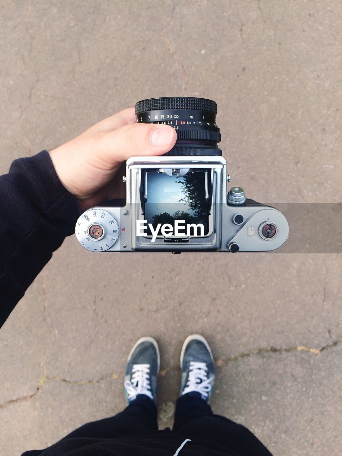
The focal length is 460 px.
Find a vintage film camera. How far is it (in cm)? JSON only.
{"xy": [181, 195], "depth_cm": 33.8}
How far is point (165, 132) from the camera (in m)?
0.332
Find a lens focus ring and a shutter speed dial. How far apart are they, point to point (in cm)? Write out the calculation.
Lens focus ring: at (175, 104), depth ≈ 34.2 cm
Shutter speed dial: at (97, 229), depth ≈ 34.3 cm
Offset across the image ≈ 11.1 cm
Depth offset = 34.3 - 34.2 = 0.1 cm
Distance = √(offset across the image² + depth offset²) = √(11.1² + 0.1²) = 11.1 cm
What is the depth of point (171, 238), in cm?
33.8
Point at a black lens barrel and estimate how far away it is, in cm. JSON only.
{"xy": [184, 123], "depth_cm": 34.2}
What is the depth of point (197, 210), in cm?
34.0
